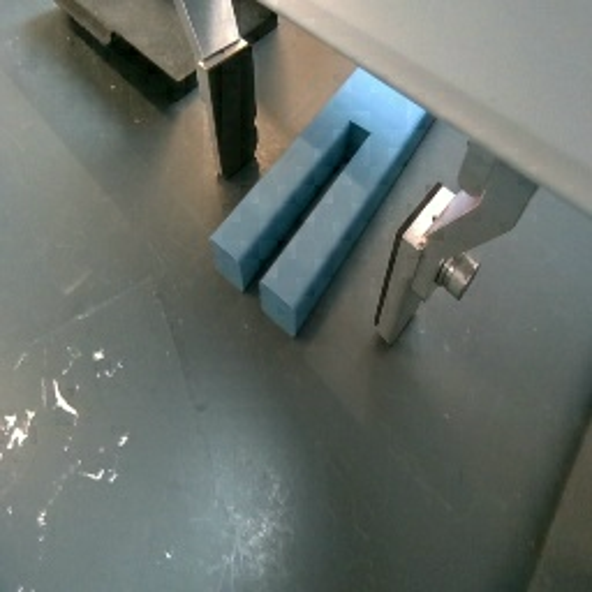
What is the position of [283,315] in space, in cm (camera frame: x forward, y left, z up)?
(12.7, 0.2, -0.5)

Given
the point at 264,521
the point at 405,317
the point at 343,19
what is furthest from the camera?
the point at 405,317

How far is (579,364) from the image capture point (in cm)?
12.7

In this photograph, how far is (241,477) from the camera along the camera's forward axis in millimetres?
112

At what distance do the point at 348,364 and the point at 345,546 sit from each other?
0.144 ft

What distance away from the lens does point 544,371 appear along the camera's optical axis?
126 mm

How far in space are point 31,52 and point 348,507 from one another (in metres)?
0.26

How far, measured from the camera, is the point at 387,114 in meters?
0.16

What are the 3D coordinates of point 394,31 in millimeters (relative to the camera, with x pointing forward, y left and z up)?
(72, -21, 40)

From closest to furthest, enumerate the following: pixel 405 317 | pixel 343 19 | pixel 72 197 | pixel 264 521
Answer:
pixel 343 19, pixel 264 521, pixel 405 317, pixel 72 197

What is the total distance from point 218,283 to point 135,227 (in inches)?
1.75

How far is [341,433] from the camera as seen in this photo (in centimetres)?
11.8

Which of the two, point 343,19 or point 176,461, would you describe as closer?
point 343,19

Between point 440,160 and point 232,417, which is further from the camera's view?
point 440,160

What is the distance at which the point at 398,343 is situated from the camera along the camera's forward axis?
5.17 inches

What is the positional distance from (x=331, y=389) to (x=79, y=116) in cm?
16.9

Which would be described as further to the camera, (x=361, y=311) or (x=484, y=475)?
(x=361, y=311)

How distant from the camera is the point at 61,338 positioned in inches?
5.23

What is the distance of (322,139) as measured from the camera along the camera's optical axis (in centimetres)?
15.6

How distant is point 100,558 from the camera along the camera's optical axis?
103mm

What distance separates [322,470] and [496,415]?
6.0cm

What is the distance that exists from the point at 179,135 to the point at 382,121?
0.325 ft

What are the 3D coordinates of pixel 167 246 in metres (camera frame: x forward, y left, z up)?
(0.151, 0.051, 0.016)
